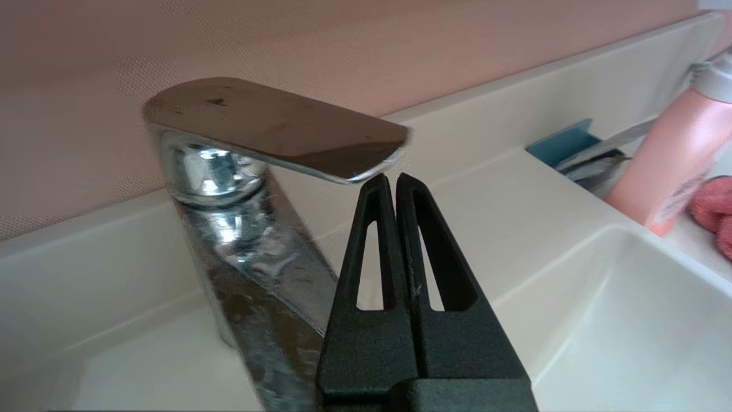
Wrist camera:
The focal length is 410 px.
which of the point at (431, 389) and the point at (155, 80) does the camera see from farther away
the point at (155, 80)
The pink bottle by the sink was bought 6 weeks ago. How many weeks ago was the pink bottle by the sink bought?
It was bought 6 weeks ago.
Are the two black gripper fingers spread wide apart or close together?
Close together
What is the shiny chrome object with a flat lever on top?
A faucet
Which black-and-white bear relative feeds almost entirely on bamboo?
The giant panda feeds almost entirely on bamboo.
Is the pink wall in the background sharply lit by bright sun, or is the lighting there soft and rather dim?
The lighting on the wall is soft and rather dim.
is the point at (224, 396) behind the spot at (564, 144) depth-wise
nope
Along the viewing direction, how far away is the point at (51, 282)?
22.0 cm
